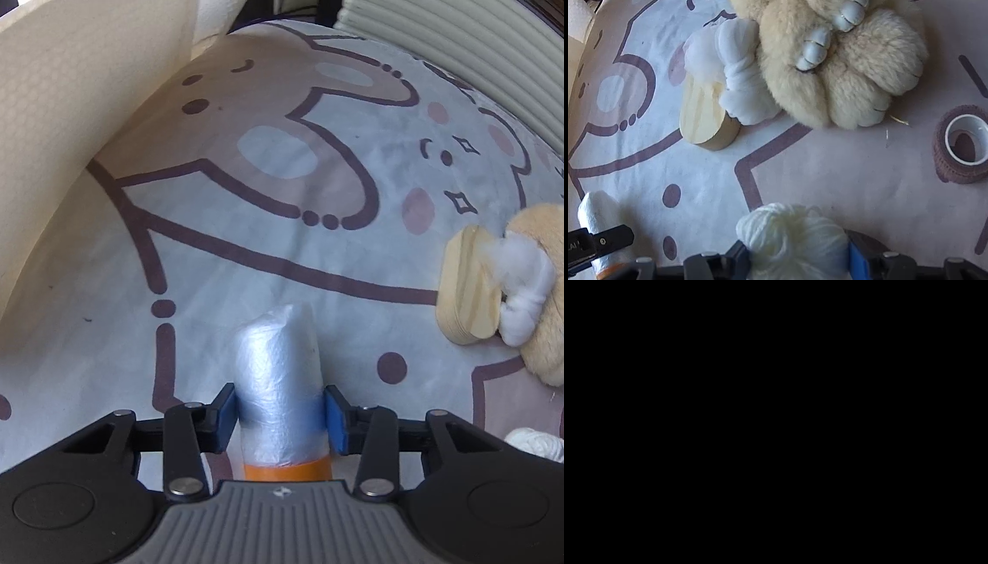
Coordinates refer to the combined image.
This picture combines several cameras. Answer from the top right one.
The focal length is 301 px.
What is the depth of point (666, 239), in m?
0.23
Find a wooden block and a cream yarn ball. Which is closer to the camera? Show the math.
Wooden block: pixel (707, 118), depth ≈ 20.9 cm
Cream yarn ball: pixel (792, 236), depth ≈ 12.7 cm
Compare the depths: 12.7 < 20.9
Answer: cream yarn ball
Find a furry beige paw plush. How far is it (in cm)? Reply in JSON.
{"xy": [828, 41], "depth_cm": 15.8}
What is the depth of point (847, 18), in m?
0.15
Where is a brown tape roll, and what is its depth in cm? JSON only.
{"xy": [966, 143], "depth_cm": 17.3}
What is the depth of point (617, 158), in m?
0.27
